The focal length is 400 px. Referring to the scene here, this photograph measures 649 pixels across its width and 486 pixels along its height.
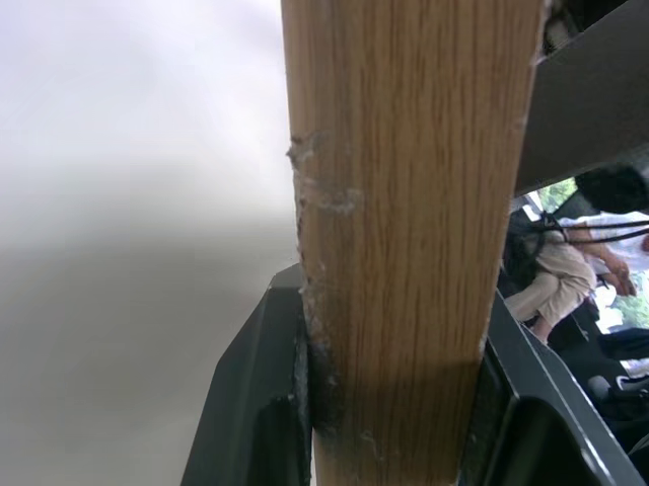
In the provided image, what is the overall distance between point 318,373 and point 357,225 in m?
0.026

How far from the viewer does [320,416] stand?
6.8 cm

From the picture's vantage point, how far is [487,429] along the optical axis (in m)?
0.061

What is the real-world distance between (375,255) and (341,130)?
0.018m

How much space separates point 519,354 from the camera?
0.062 m

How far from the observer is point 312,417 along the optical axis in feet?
0.224

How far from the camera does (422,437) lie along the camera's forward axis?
6.6 cm

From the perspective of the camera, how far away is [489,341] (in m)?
0.063

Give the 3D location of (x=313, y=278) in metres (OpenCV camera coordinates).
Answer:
(-0.002, 0.005, 0.059)

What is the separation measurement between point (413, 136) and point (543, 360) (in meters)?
0.040

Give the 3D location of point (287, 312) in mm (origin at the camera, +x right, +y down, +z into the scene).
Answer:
(-6, 11, 67)

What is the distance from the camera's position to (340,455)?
6.9 centimetres

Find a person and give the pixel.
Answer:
(548, 284)

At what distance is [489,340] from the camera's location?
0.208 feet

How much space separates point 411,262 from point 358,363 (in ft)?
0.060
